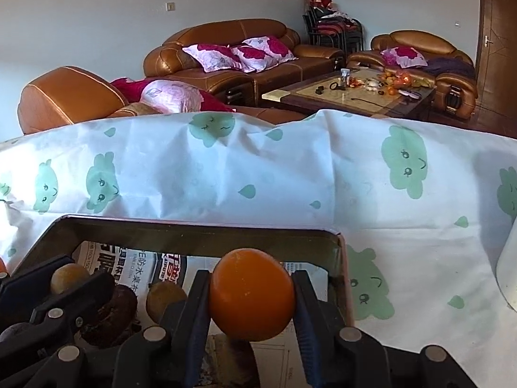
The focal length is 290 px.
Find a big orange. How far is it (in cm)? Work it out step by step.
Position in the image: (252, 299)
Edges: (209, 294), (294, 294)
Span in pixels = 294 - 209 = 85 px
Real span ≈ 3.1 cm
Distance from the camera = focal length × real span / span in pixels = 290 × 3.1 / 85 = 10.6 cm
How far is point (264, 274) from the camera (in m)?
0.10
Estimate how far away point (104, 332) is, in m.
0.13
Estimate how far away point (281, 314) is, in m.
0.10
